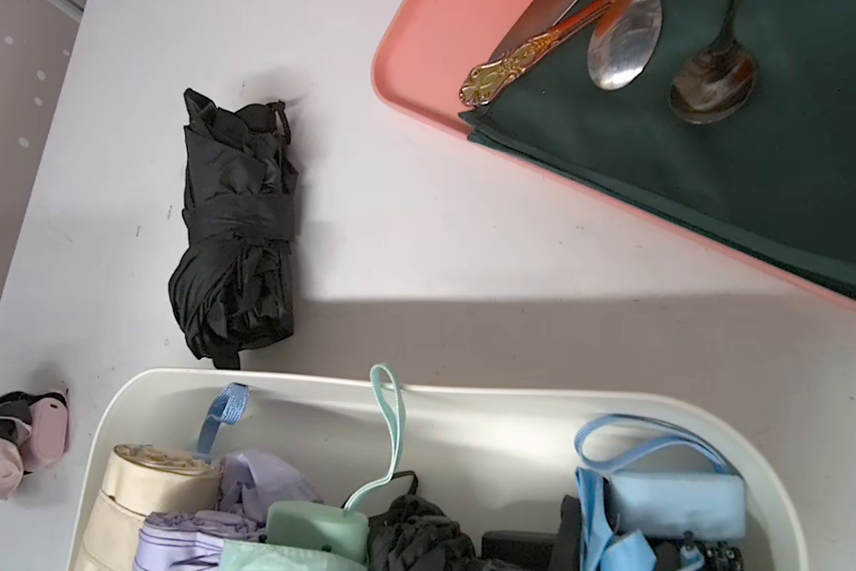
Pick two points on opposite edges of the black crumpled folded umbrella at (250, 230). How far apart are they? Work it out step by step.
Physical size ≈ 7.3 cm
Opposite edges: (186, 228), (296, 233)
Size in the image = sqrt((296 - 186)^2 + (233 - 228)^2) = 110 px
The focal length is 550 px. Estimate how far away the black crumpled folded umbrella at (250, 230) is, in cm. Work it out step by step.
Distance from the camera = focal length * physical size / size in the image = 550 * 7.3 / 110 = 36.5 cm
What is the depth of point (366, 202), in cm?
38.0
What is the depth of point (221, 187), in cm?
36.6
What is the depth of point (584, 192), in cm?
31.0
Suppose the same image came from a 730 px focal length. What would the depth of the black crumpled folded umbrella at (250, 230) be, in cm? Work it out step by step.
Distance from the camera = focal length * physical size / size in the image = 730 * 7.3 / 110 = 48.4 cm
